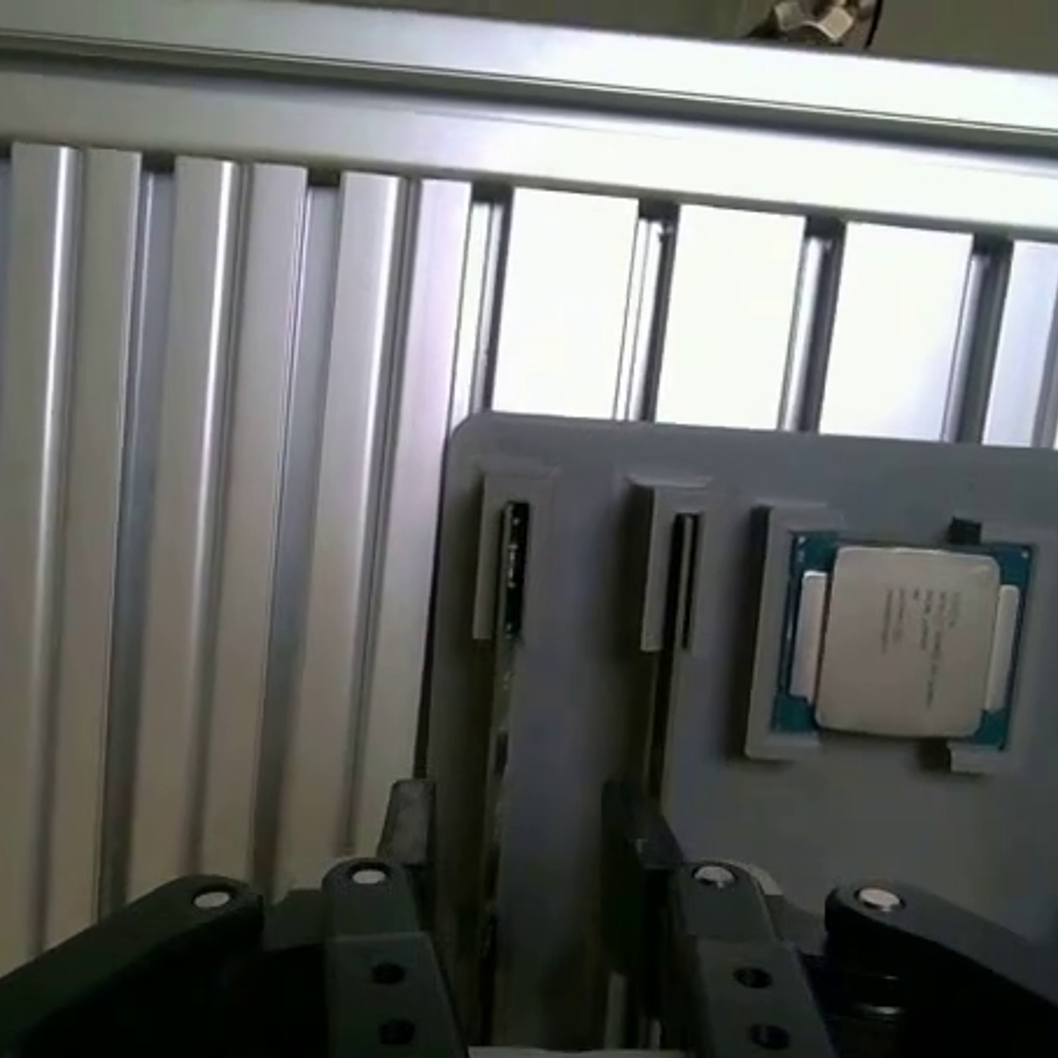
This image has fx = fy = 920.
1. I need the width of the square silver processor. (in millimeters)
It's about 38 mm across.
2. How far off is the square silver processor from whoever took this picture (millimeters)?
It's 203 mm away.
